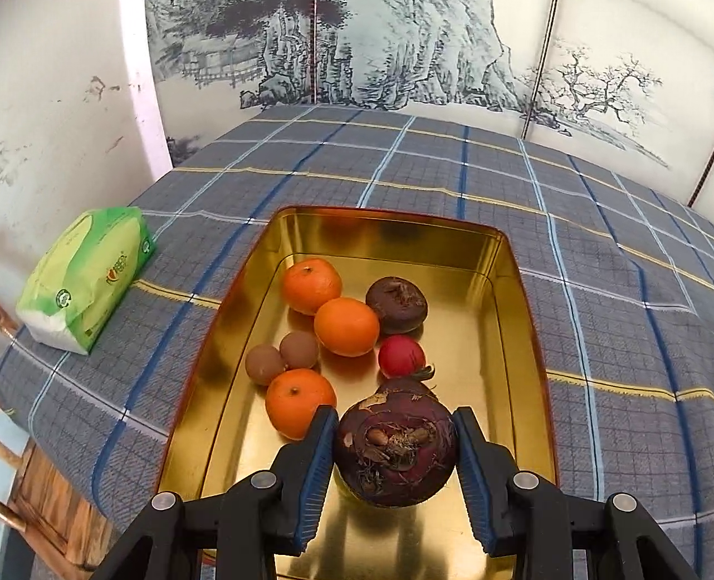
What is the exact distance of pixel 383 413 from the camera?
10.0cm

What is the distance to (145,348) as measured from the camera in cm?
22.5

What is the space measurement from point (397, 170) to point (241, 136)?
29.9 cm

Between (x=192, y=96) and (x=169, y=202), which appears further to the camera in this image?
(x=192, y=96)

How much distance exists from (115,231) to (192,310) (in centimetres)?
11.1

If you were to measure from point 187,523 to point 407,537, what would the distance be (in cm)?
12.6

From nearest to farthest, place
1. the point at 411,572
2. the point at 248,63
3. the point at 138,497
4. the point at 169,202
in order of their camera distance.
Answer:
the point at 411,572 → the point at 138,497 → the point at 169,202 → the point at 248,63

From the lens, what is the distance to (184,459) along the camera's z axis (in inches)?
5.44

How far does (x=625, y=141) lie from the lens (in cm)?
55.7

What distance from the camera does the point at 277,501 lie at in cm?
6.8

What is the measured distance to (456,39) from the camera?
561 mm

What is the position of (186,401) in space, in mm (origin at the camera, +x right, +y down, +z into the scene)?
(-84, 51, 145)

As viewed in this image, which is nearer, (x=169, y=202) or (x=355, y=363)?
(x=355, y=363)

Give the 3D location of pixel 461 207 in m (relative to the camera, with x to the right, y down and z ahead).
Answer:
(0.113, -0.093, 0.358)

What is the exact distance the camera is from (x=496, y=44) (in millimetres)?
545

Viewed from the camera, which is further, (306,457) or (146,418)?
(146,418)

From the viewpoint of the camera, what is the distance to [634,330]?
23.5cm

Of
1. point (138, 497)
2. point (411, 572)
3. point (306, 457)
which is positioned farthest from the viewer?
point (138, 497)

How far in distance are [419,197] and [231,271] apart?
21.3 cm

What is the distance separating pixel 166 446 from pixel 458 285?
0.23m

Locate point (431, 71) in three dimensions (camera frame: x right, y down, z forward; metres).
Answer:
(0.146, -0.485, 0.629)

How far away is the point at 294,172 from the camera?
1.349 ft

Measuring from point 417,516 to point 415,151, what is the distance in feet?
1.50
